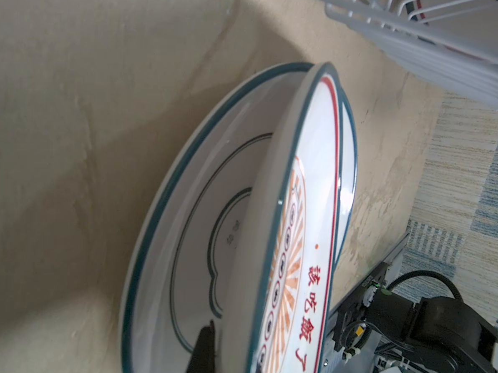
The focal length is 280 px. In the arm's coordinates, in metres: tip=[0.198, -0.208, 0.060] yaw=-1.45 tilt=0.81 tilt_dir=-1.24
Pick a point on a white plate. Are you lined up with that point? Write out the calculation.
White plate: pixel (180, 264)
Spot straight below the gripper: (144, 280)
Offset right in the picture ≈ 0.016 m
Offset up in the picture ≈ 0.004 m
Picture right, in the arm's axes = (cos(yaw), sin(yaw)) = (cos(-1.45), sin(-1.45)) = (0.121, -0.993)
Picture up, in the arm's axes = (-sin(yaw), cos(yaw)) = (0.993, 0.121)
Move = offset right * picture right + offset up * picture up = 0.016 * (0.121, -0.993) + 0.004 * (0.993, 0.121) = (0.006, -0.015) m
Goal = tip + move = (0.198, -0.208) + (0.006, -0.015) = (0.204, -0.223) m
Distance to move = sqrt(0.006^2 + (-0.015)^2) = 0.016 m
Lined up (within 0.02 m)? 0.016 < 0.02, so yes
